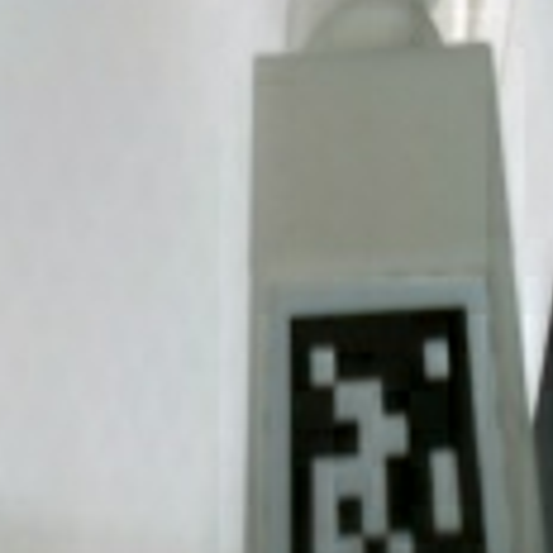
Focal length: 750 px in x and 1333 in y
Q1. Distance between pixel (83, 154) and pixel (221, 35) please
In cm, please.
A1. 3.9

Q2. Find the distance between pixel (121, 159) and the camera. In cm, please.
A2. 19.7

Q3. Find the distance between pixel (88, 131) and the camera. In cm, please.
A3. 19.6

Q4. Depth to pixel (235, 312), please. In cm, please.
A4. 20.5

Q5. What is the distance between the camera and pixel (231, 250) in cm?
A5. 20.2

Q6. What distance separates pixel (169, 345) from the camera in cm?
A6. 20.6

Q7. Distance from pixel (169, 345) to pixel (235, 312) in cm?
A7. 1.9

Q8. What's the depth to pixel (221, 35) in cm?
A8. 19.2

